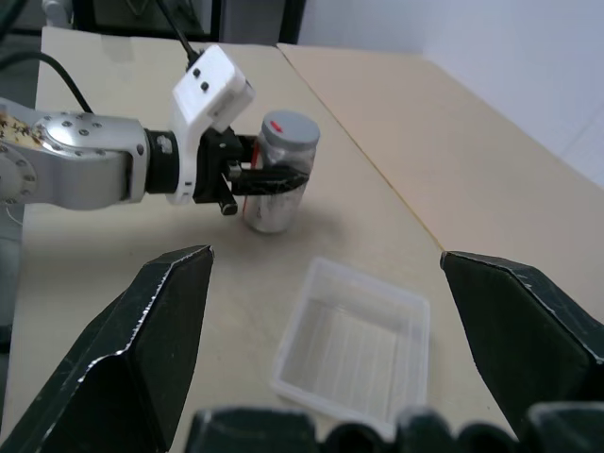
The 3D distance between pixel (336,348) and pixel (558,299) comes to 10.0 inches.
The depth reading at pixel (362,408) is 10.7 inches.
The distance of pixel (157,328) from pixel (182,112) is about 9.1 inches.
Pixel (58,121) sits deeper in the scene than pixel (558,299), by 7.0 inches.
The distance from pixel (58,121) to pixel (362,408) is 11.5 inches.
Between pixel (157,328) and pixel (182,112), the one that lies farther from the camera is pixel (182,112).
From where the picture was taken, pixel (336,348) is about 12.0 inches away.
